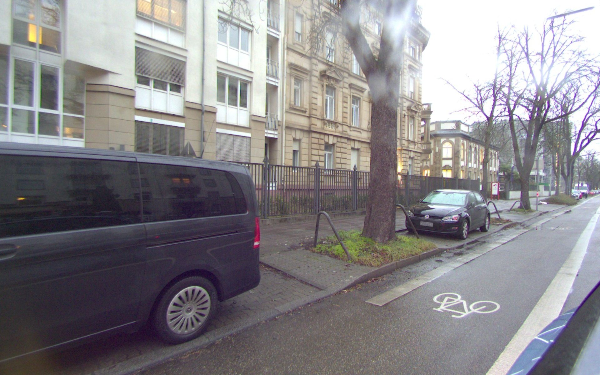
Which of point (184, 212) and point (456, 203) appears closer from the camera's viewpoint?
point (184, 212)

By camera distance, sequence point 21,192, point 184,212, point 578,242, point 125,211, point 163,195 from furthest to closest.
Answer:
point 578,242 > point 184,212 > point 163,195 > point 125,211 > point 21,192

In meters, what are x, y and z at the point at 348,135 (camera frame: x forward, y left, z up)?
(22.60, -3.84, 3.37)

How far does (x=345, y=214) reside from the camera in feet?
42.9

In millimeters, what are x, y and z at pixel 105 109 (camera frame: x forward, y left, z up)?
(12145, 7441, 2820)

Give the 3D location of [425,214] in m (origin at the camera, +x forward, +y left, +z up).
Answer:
(9.45, -3.94, -0.88)

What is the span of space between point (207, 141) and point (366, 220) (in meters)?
10.2

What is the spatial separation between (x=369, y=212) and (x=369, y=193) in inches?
16.8

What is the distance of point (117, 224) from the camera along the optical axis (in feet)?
8.68

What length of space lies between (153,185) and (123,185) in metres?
0.26

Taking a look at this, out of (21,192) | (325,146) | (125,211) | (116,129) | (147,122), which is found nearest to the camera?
(21,192)

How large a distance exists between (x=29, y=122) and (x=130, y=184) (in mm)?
14582

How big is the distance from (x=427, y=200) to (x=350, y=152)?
515 inches

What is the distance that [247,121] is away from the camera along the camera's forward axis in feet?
55.6

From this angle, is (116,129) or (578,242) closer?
(578,242)

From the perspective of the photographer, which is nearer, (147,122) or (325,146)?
(147,122)

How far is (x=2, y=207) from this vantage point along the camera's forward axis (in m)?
2.16

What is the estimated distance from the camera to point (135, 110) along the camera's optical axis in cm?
1283

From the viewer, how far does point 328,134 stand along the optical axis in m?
21.3

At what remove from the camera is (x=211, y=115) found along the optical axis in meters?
15.2

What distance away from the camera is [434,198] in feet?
37.1

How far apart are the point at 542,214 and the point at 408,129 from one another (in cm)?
1370

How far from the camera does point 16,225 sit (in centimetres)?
218
